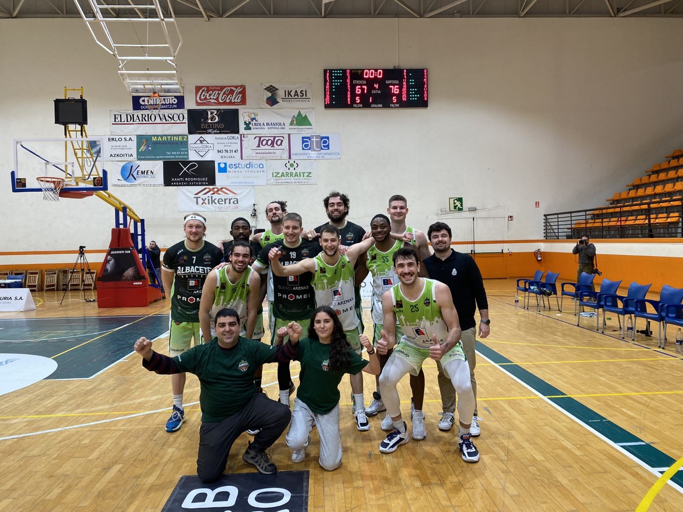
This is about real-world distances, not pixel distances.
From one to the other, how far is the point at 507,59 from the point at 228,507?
62.2 ft

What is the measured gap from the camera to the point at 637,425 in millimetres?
4199

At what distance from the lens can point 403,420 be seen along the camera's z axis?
420 centimetres

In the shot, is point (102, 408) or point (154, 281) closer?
point (102, 408)

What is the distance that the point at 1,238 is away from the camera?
17234mm

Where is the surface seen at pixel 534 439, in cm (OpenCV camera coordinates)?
(168, 160, 399)

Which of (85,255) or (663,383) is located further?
(85,255)

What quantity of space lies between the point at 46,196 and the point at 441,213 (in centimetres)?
1294

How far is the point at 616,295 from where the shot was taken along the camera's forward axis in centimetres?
802

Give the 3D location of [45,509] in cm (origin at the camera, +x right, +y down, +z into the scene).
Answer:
(-196, 168, 305)

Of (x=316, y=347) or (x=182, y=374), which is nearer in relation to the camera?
(x=316, y=347)

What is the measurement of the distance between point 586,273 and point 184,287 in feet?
31.5

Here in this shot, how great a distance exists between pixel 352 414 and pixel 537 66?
17.7 m

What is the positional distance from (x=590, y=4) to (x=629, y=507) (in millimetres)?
20619

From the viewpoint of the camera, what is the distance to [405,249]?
3.74 m

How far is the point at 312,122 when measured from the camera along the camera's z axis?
17.5 m

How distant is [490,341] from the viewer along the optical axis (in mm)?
8062

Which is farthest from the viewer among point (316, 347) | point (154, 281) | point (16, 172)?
point (154, 281)

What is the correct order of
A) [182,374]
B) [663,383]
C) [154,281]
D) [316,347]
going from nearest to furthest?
[316,347] → [182,374] → [663,383] → [154,281]

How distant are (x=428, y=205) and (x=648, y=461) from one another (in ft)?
48.4

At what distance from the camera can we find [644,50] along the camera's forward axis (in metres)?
18.1

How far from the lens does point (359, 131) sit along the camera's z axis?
1761 cm

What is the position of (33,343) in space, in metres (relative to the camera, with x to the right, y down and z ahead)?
(-5.56, 1.58, 8.29)
